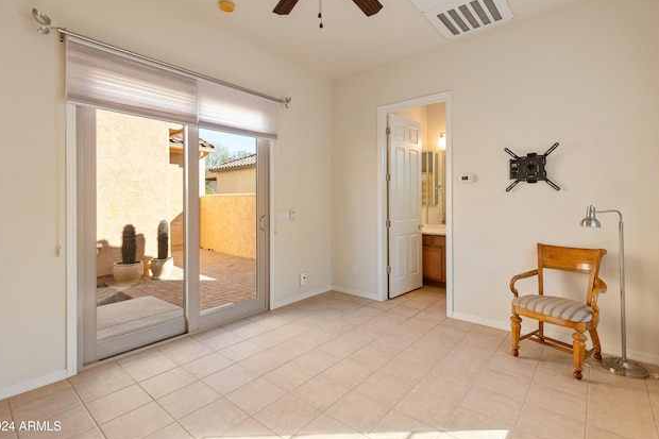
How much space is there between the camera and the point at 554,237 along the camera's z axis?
298 centimetres

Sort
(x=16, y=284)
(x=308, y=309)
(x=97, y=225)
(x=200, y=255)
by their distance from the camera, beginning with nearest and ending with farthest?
1. (x=16, y=284)
2. (x=97, y=225)
3. (x=200, y=255)
4. (x=308, y=309)

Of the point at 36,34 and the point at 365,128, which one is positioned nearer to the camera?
the point at 36,34

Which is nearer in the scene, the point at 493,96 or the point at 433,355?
the point at 433,355

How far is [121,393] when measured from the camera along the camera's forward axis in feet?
7.14

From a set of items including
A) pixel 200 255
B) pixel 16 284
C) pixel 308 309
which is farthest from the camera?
pixel 308 309

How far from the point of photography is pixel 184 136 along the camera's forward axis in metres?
3.06

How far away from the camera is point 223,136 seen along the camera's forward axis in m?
3.39

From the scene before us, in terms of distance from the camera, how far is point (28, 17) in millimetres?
2194

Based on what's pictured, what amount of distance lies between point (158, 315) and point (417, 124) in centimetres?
409

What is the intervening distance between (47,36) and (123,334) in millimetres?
2321

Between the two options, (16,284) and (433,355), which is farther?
(433,355)

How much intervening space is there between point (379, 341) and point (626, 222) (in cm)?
227

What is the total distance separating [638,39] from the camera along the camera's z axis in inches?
103

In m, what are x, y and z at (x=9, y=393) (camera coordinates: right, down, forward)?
(-2.12, 1.15, 2.13)

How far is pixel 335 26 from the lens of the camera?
325cm

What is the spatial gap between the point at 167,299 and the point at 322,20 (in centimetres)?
306

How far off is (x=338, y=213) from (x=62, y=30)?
3.36m

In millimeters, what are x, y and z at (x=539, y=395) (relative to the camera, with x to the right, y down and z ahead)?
(1394, 1173, 2173)

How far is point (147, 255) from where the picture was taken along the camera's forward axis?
9.49 ft

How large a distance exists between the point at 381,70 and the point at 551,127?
2.09 metres

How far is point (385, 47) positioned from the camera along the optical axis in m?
3.67

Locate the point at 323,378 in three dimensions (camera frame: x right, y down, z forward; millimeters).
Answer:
(-44, 1175, 2392)
